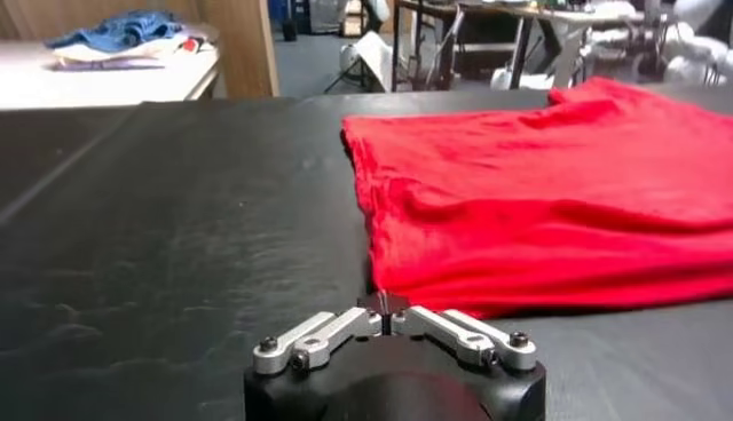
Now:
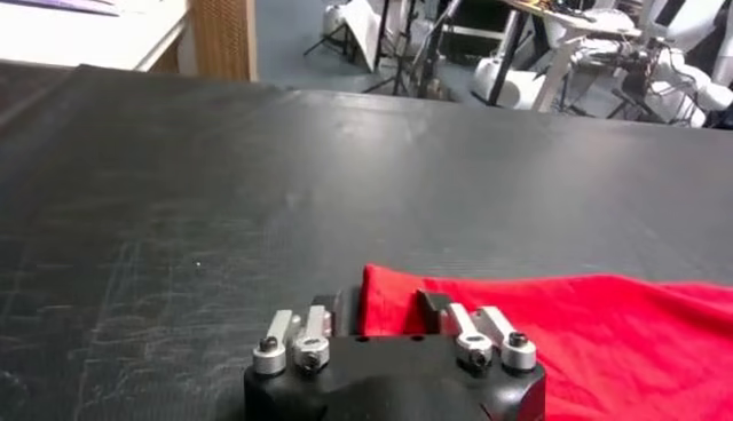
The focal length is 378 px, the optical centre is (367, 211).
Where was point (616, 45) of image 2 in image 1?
[625, 32]
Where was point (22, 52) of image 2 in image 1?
[100, 101]
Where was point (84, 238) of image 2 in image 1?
[160, 199]
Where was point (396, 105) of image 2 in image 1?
[399, 99]
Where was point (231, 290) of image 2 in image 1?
[266, 219]
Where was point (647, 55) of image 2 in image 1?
[654, 34]
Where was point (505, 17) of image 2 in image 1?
[515, 29]
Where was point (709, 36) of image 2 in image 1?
[720, 6]
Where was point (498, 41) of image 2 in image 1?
[512, 52]
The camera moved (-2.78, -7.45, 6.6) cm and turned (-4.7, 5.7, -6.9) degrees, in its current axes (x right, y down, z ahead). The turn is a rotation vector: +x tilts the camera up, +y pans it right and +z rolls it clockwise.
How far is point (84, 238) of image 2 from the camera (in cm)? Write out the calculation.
Same point in image 1: (160, 199)
Lens distortion: small
Corrected for the turn = (160, 199) rotated by (4.7, -5.7, 6.9) degrees = (111, 137)
Parallax in y = 137 - 238 = -101 px
Pixels from centre = 137 - 211 = -74 px
Depth = (focal length × move down - pixels from centre × move ahead) / parallax = (378 × (-7.45) - (-74) × 6.6) / (-101) = (-2816.1 - (-488.4)) / (-101) = -2327.7 / (-101) = 23.0 cm
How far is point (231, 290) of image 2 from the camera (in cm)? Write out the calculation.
Same point in image 1: (266, 219)
Lens distortion: small
Corrected for the turn = (266, 219) rotated by (4.7, -5.7, 6.9) degrees = (226, 173)
Parallax in y = 173 - 290 = -117 px
Pixels from centre = 173 - 211 = -38 px
Depth = (focal length × move down - pixels from centre × move ahead) / parallax = (378 × (-7.45) - (-38) × 6.6) / (-117) = (-2816.1 - (-250.8)) / (-117) = -2565.3 / (-117) = 21.9 cm
